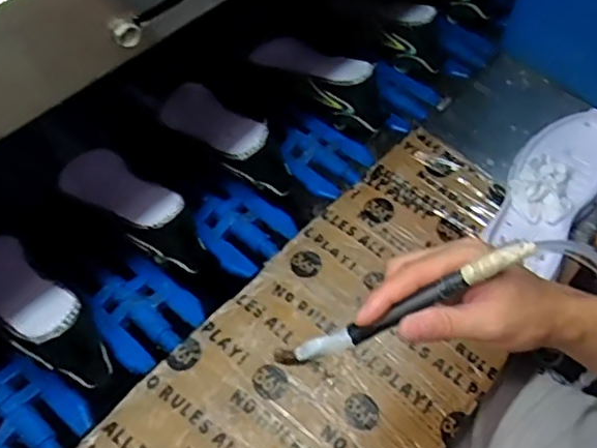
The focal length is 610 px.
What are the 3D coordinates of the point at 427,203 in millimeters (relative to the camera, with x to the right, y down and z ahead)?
(149, -24, 683)

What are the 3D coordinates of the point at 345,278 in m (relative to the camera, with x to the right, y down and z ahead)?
(0.050, 0.056, 0.637)

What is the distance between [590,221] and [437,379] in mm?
260

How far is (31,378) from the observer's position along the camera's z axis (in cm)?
64.4

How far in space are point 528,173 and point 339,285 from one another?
24.7cm

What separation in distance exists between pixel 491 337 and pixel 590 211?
35.2 centimetres

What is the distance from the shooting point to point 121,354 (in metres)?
0.65

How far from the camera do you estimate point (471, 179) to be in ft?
2.28

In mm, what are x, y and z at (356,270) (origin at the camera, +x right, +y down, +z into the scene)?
(62, 48, 641)

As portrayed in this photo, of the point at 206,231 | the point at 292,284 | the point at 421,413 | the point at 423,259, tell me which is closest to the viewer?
the point at 423,259

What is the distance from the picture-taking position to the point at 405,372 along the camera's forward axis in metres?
0.58

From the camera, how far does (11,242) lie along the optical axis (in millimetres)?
669

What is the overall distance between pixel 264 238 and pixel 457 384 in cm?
26.4

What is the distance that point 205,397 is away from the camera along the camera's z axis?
1.907 ft

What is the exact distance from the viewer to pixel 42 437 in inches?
24.13

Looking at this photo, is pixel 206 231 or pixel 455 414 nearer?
pixel 455 414

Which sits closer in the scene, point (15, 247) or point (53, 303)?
point (53, 303)

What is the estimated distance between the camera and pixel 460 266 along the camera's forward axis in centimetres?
39.0

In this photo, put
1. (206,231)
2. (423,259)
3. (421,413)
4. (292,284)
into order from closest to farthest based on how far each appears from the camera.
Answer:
(423,259), (421,413), (292,284), (206,231)

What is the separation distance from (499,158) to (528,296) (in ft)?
1.18

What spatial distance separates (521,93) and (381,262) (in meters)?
0.33

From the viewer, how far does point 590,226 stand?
0.66 metres

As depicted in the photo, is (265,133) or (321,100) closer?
(265,133)
